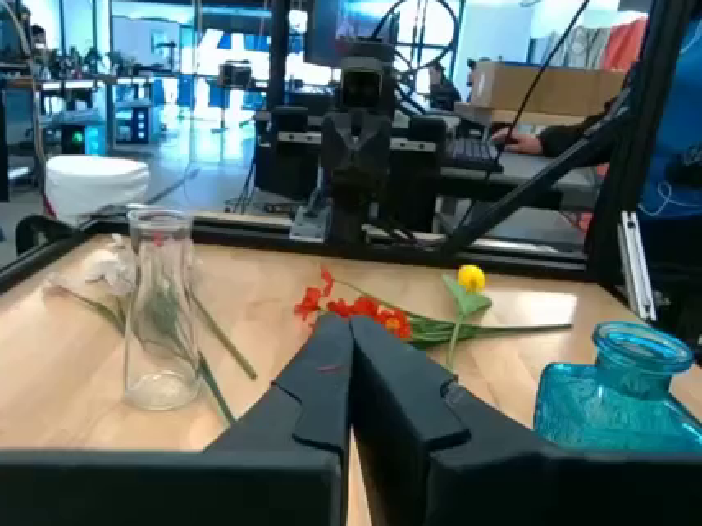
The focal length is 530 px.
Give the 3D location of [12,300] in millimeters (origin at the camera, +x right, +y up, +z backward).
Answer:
(-350, -39, -516)

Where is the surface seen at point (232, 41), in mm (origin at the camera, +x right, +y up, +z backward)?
(-1054, 1956, -4578)

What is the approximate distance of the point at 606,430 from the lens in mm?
280

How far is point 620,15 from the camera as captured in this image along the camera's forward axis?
4.718 meters

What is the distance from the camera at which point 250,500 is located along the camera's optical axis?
34mm

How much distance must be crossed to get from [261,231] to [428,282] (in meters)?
0.263

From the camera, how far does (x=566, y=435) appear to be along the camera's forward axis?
291 millimetres

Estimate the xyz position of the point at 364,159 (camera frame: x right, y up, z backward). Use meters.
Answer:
(0.013, 0.105, -0.543)

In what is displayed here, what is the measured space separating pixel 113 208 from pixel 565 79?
82.37 inches

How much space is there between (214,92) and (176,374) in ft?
15.580

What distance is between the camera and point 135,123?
4.554 m

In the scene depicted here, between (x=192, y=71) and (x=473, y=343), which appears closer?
(x=473, y=343)

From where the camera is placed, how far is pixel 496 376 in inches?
19.67

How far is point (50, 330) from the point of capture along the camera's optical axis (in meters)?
0.470

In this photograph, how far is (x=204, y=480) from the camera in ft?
0.112

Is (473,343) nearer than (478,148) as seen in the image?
Yes

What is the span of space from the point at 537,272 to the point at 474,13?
4.307 metres

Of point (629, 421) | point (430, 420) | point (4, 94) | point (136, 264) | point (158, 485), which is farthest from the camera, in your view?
point (4, 94)

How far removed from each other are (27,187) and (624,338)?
14.948 feet

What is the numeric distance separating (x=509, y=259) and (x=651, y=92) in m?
0.272

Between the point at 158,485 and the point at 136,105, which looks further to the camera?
the point at 136,105

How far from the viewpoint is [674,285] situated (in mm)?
780

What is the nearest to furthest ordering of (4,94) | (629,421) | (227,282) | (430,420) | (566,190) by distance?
(430,420) → (629,421) → (227,282) → (566,190) → (4,94)
